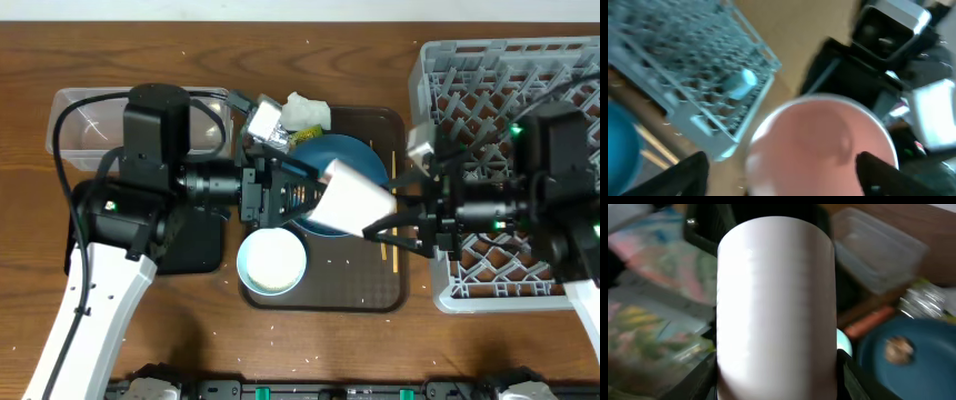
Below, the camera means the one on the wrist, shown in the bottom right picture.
Can you estimate how far the carrot @ (869, 325) is from the surface at (863, 343)?
Answer: 6.5 centimeters
Give me the depth of the carrot @ (869, 325).
Answer: 41.1 centimeters
How far away from the viewer does the surface at (808, 298) sit?
Answer: 7.7 centimeters
How far away does the cup @ (777, 302) sit from the point where this was shot?
Answer: 7.3 centimeters
